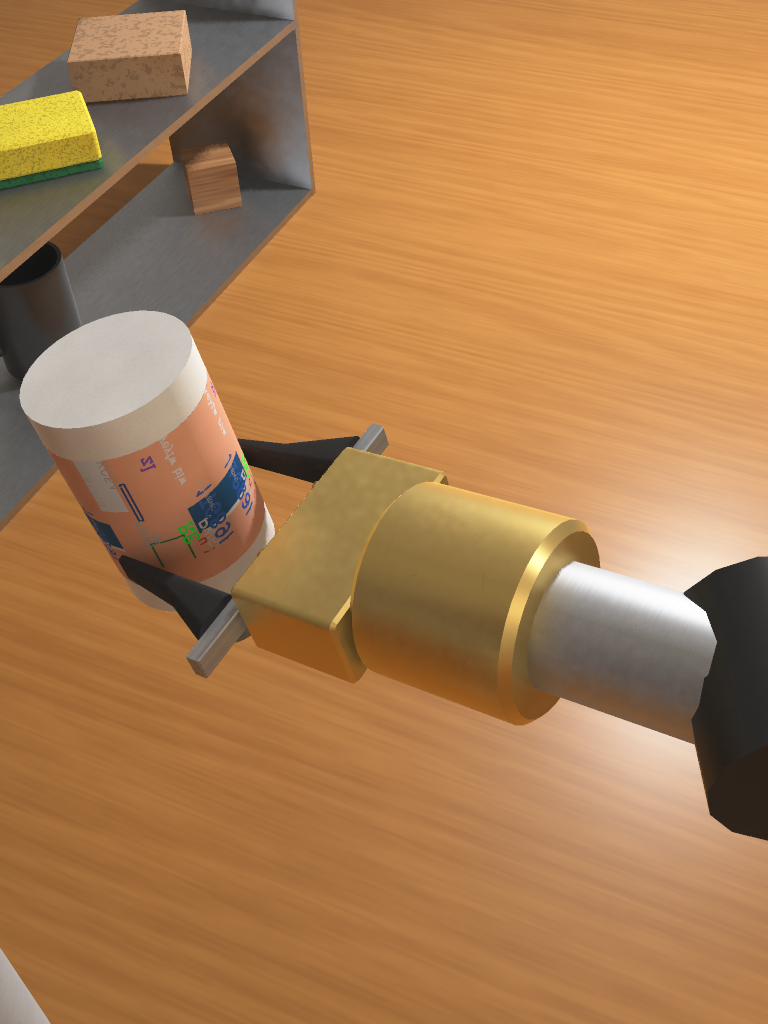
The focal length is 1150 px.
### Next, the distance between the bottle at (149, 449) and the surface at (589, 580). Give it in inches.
distance from the bottle at (149, 449) to the surface at (589, 580) is roughly 5.9 inches

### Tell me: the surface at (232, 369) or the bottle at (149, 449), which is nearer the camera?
Between the surface at (232, 369) and the bottle at (149, 449), the one that comes first in depth is the bottle at (149, 449).

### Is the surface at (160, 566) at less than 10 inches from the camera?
No.

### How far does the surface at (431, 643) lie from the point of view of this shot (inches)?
The surface at (431, 643) sits 13.6 inches from the camera.

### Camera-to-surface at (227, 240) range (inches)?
From the viewpoint of this photo, the surface at (227, 240) is 40.8 inches away.

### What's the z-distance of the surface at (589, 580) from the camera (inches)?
The camera's distance to the surface at (589, 580) comes out to 13.4 inches.

